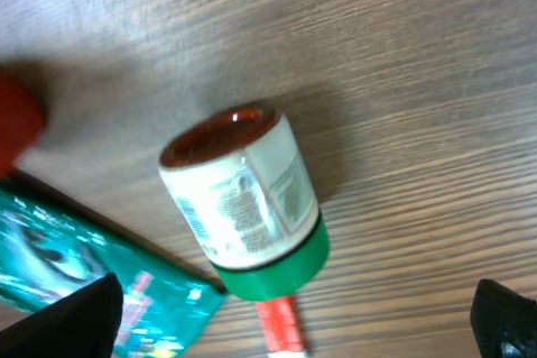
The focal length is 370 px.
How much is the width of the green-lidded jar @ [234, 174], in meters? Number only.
0.060
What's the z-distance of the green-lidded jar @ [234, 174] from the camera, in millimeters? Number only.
151
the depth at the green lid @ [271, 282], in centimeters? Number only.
17.4
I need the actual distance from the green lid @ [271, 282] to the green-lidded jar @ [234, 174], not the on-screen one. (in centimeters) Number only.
5.8
